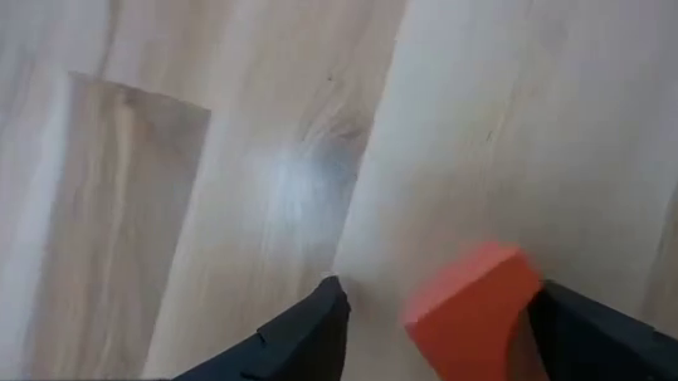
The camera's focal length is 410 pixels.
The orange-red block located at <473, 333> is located 2 centimetres from the end effector's fingertips.
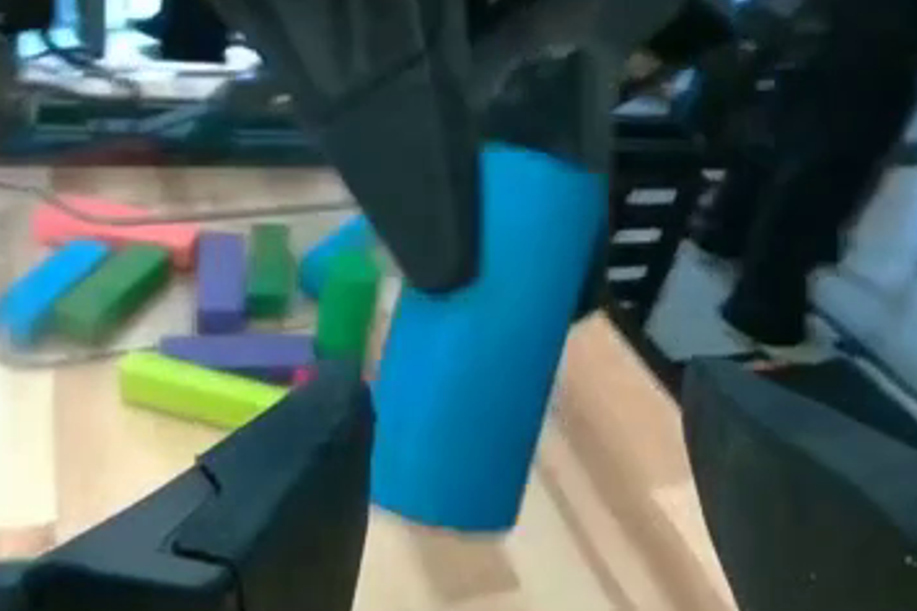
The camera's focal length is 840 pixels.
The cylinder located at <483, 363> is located 2 centimetres from the end effector's fingertips.
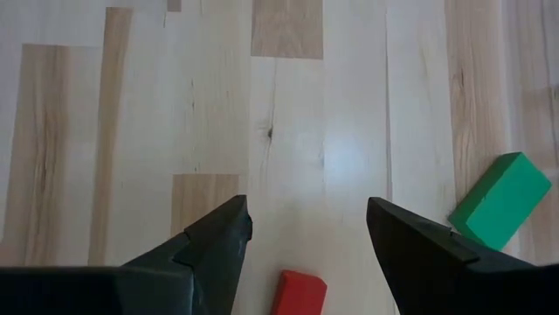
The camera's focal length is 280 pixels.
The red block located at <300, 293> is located 7 centimetres from the end effector's fingertips.
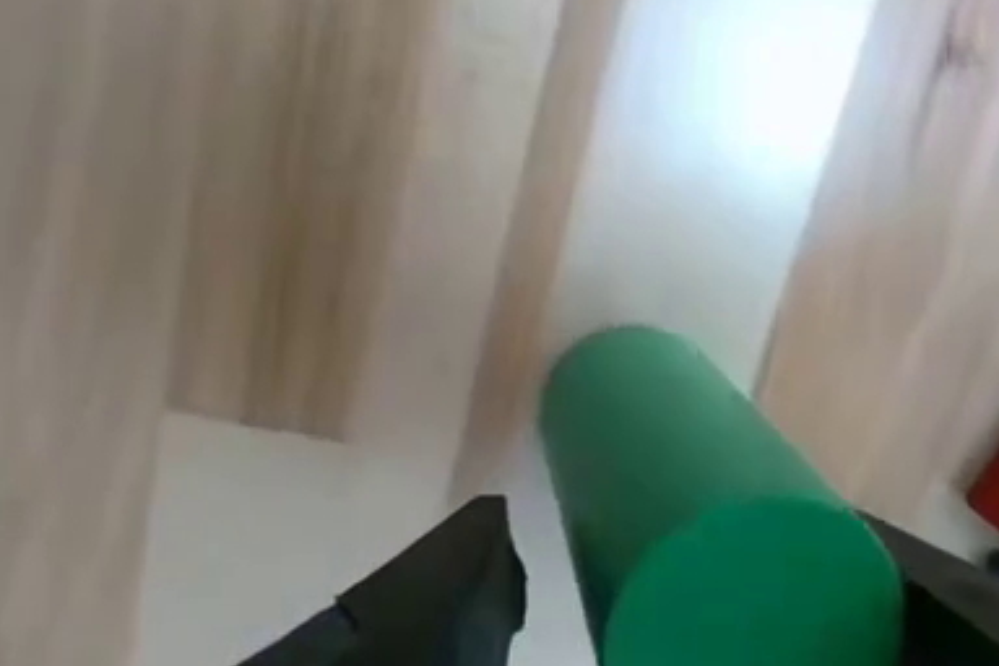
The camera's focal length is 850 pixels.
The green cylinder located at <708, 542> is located 4 centimetres from the end effector's fingertips.
